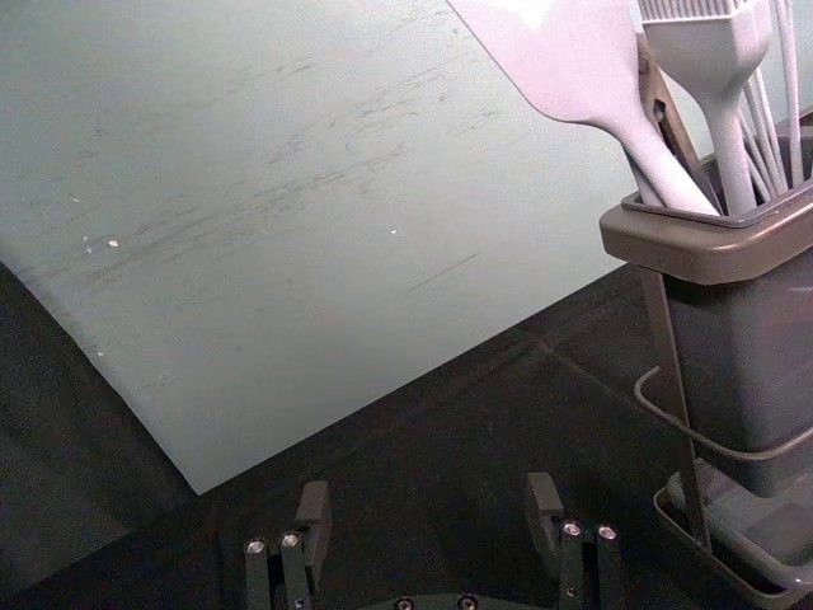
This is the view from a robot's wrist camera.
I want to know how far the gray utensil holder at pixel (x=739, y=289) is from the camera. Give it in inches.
8.1 inches
